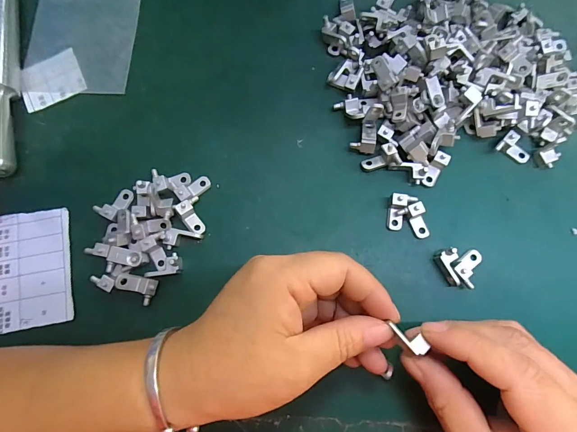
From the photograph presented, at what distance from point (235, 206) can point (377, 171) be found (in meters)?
0.102

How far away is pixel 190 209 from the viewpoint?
22.8 centimetres

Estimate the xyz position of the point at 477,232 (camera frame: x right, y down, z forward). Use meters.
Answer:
(0.126, 0.011, 0.230)

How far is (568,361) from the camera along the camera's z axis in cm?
21.9

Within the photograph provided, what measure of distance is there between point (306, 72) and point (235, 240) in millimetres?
137

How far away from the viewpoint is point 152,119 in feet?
0.816

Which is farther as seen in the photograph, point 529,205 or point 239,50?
point 239,50

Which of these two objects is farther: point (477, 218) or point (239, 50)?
point (239, 50)

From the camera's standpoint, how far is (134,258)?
22.0 cm

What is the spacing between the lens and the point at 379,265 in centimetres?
23.0

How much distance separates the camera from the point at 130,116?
0.819ft

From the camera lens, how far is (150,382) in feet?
0.512

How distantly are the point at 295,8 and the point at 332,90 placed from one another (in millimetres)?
75

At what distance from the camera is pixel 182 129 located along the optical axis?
9.79 inches

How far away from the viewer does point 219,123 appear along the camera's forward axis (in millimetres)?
253

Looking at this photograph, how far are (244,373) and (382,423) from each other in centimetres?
11.3

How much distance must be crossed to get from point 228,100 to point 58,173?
13.1 centimetres

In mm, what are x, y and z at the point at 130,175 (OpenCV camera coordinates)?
(-110, -28, 240)

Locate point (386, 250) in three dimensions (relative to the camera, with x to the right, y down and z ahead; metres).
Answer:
(0.066, 0.023, 0.231)

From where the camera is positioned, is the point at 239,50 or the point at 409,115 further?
the point at 239,50

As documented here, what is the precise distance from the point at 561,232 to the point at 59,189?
34.4cm
